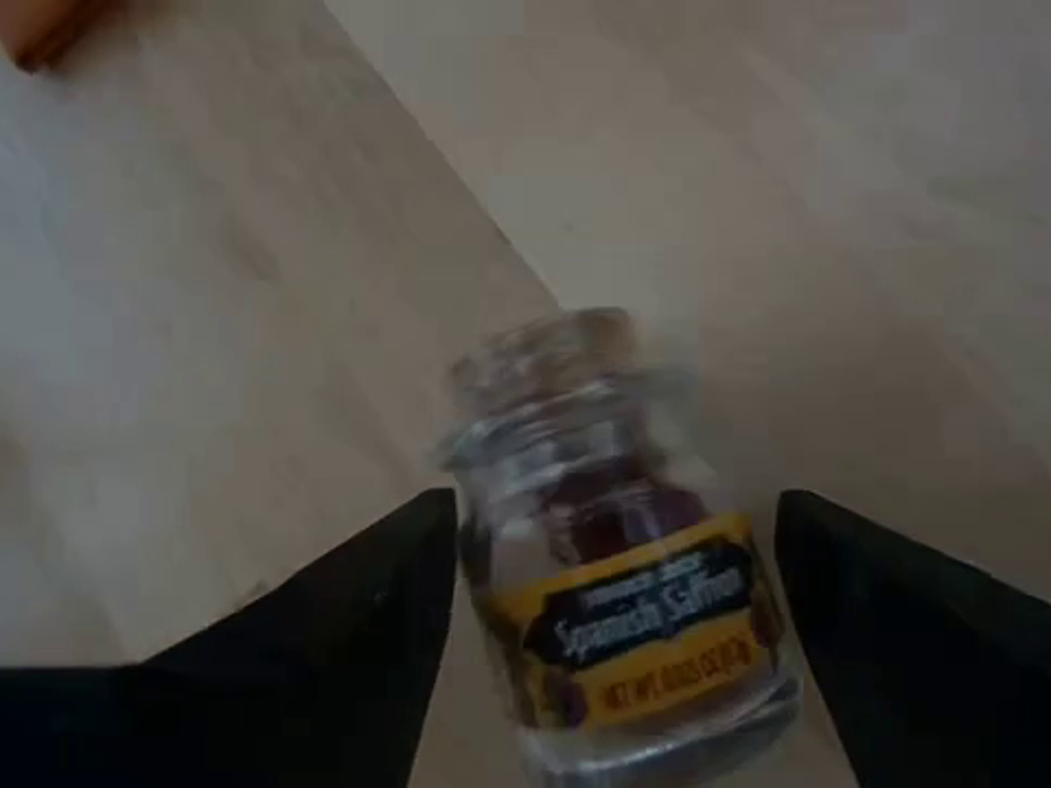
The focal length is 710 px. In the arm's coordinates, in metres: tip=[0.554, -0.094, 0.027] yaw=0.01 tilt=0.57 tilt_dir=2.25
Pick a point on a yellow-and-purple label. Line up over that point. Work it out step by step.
Yellow-and-purple label: pixel (611, 581)
Where the gripper would land: (629, 524)
Offset right in the image ≈ 0.006 m (as if seen from straight overhead; perspective puts the point's pixel left of the landing spot)
Offset up in the image ≈ -0.005 m
Image right, in the arm's axes = (cos(yaw), sin(yaw)) = (cos(0.01), sin(0.01)) = (1.000, 0.010)
Image up, in the arm's axes = (-sin(yaw), cos(yaw)) = (-0.010, 1.000)
Move = offset right × image right + offset up × image up = 0.006 × (1.000, 0.010) + (-0.005) × (-0.010, 1.000) = (0.006, -0.005) m
Goal = tip + move = (0.554, -0.094) + (0.006, -0.005) = (0.560, -0.099) m
Length of the move = √(0.006² + (-0.005)²) = 0.008 m
Lined up already (within 0.02 m)? 0.008 < 0.02, so yes
